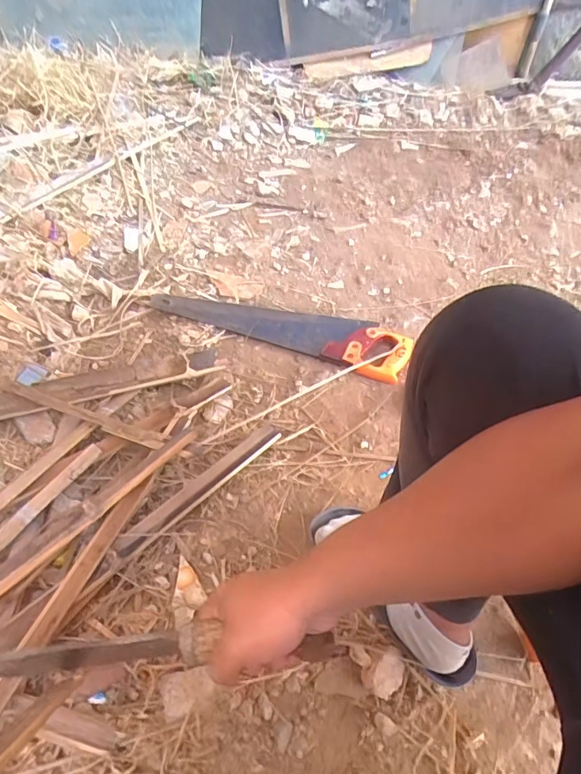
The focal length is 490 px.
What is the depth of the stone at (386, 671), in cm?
59.9
